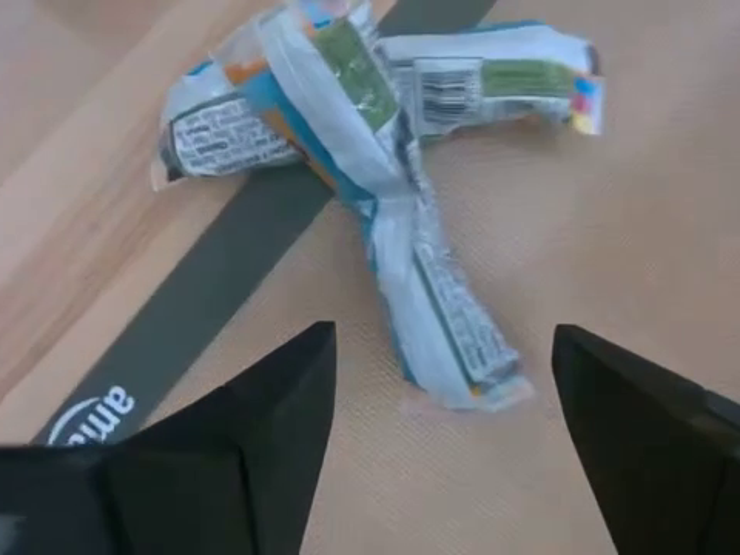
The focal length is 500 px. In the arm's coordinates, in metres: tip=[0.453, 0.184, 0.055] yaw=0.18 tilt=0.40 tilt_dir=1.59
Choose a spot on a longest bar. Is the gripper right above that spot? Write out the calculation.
Longest bar: pixel (429, 284)
Where the gripper would land: (427, 342)
Offset right in the image ~ 0.000 m
Offset up in the image ~ 0.016 m
Image right, in the arm's axes = (cos(yaw), sin(yaw)) = (cos(0.18), sin(0.18)) = (0.984, 0.179)
Image up, in the arm's axes = (-sin(yaw), cos(yaw)) = (-0.179, 0.984)
Move = offset right * image right + offset up * image up = 0.000 * (0.984, 0.179) + 0.016 * (-0.179, 0.984) = (-0.003, 0.016) m
Goal = tip + move = (0.453, 0.184) + (-0.003, 0.016) = (0.450, 0.200) m
Distance to move = sqrt((-0.003)**2 + 0.016**2) = 0.016 m
Lined up (within 0.02 m)? 0.016 < 0.02, so yes
